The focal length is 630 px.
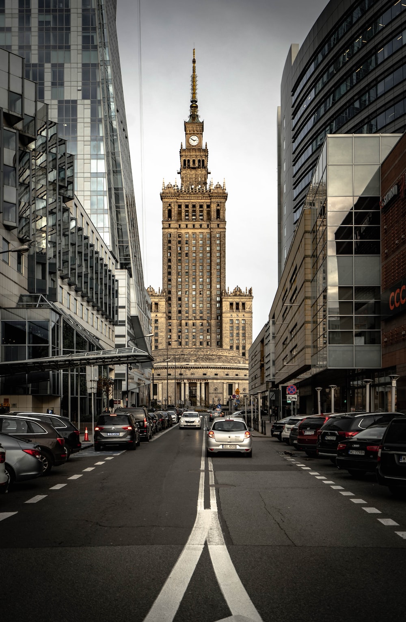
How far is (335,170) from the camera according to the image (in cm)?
3794

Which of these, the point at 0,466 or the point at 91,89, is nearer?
the point at 0,466

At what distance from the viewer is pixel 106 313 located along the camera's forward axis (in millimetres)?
69938

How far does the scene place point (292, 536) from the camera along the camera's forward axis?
8.56 meters

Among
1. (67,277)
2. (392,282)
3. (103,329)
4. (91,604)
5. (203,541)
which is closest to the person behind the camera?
(91,604)

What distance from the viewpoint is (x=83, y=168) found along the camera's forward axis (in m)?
76.3

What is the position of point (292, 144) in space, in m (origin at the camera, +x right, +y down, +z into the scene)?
(11.33, -20.99, 79.69)

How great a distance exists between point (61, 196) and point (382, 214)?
23842 millimetres

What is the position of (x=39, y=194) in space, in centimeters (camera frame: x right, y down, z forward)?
(-1117, -790, 4312)

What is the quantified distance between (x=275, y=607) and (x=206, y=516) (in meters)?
4.71

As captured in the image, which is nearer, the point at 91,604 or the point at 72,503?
the point at 91,604

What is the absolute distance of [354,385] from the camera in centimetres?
4297

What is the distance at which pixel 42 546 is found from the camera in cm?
789

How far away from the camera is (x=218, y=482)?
48.4 ft

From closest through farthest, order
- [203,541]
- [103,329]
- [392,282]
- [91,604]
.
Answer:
[91,604] → [203,541] → [392,282] → [103,329]

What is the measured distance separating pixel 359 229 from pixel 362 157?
4.30 meters

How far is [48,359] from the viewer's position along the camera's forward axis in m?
30.2

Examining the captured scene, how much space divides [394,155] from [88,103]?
53084 millimetres

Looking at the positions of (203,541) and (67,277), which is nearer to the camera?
(203,541)

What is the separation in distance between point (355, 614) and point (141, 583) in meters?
2.05

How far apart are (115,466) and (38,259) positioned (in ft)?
85.5

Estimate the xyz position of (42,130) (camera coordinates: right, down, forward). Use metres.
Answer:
(-11.11, -12.45, 43.66)

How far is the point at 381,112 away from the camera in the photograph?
170 feet
